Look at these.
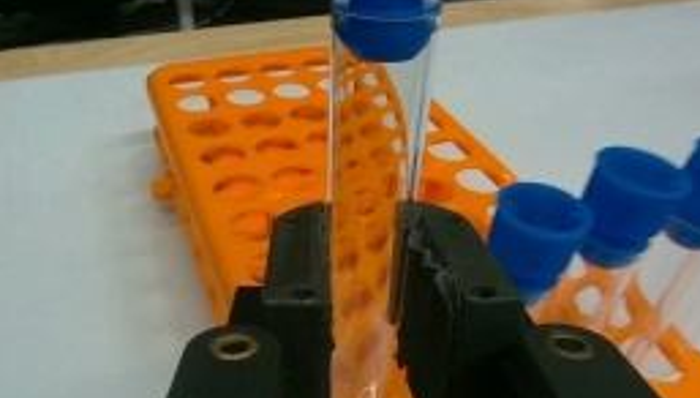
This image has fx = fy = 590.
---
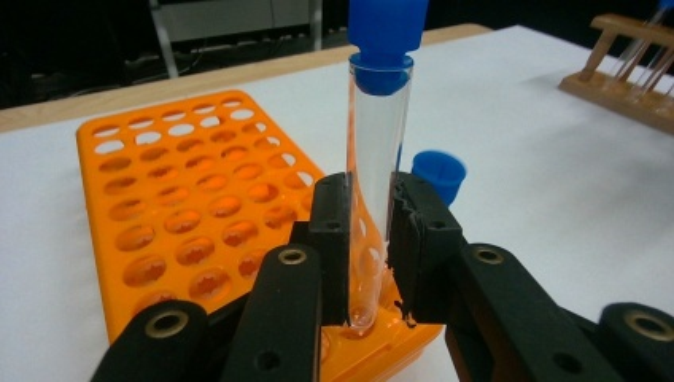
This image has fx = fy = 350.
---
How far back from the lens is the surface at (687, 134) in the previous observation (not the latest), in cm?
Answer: About 37.8 centimeters.
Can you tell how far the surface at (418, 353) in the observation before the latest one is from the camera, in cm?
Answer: About 8.3 centimeters.
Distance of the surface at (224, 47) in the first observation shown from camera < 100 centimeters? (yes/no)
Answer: Yes.
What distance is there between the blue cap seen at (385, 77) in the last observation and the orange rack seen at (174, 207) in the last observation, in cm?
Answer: About 15.9 centimeters.
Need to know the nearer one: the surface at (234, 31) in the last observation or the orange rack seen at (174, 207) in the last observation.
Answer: The orange rack seen at (174, 207) in the last observation.
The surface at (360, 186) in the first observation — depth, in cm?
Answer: About 7.9 centimeters.
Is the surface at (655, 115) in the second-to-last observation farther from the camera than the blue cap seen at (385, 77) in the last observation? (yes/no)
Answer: Yes.
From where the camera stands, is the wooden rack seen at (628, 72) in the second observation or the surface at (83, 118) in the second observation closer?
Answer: The surface at (83, 118) in the second observation.
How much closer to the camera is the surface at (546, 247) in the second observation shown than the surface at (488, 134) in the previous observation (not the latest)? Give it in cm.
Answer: 11.9 centimeters.
